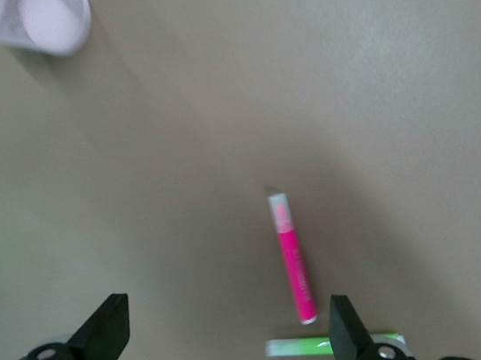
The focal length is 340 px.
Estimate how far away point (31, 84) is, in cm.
37.5
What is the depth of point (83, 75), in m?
0.356
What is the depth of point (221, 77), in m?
0.319
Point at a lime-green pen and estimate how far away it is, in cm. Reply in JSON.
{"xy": [298, 346], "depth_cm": 34.3}
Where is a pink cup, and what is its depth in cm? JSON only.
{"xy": [42, 16], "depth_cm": 29.5}
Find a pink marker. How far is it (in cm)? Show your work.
Location: (292, 259)
Edge pixels: (276, 195), (310, 322)
Apparent span = √((310 − 276)² + (322 − 195)²) = 131 px
Physical span ≈ 13.3 cm
Depth = focal length × physical span ÷ apparent span = 340 × 13.3 ÷ 131 = 34.5 cm
